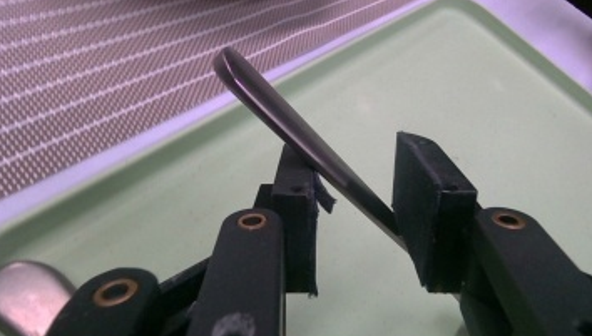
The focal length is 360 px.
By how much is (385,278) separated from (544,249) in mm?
93

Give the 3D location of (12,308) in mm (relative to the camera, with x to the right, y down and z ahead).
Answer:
(-77, 38, 104)

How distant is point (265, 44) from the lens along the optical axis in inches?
8.08

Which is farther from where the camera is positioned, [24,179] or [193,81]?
[193,81]

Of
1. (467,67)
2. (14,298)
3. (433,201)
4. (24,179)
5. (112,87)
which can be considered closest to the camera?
(433,201)

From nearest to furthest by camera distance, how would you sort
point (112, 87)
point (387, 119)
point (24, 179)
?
point (24, 179) → point (112, 87) → point (387, 119)

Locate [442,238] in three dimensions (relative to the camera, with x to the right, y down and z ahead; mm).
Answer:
(32, 15, 77)

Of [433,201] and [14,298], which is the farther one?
[14,298]

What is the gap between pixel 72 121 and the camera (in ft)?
0.481

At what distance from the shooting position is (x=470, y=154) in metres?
0.207

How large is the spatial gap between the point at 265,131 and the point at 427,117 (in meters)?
0.103

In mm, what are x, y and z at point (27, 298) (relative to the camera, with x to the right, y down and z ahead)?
(-74, 36, 105)

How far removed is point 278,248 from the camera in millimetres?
66

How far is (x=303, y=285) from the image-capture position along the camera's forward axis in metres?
0.081

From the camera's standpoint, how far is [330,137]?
0.179 meters

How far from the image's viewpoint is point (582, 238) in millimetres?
200

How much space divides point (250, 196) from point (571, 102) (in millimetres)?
280

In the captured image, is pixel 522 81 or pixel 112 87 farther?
pixel 522 81

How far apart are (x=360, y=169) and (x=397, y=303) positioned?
6.3cm

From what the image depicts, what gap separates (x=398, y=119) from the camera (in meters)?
0.203

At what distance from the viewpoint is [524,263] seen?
0.059 metres

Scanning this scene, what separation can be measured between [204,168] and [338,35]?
0.135 meters

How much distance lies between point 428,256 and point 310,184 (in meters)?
0.031
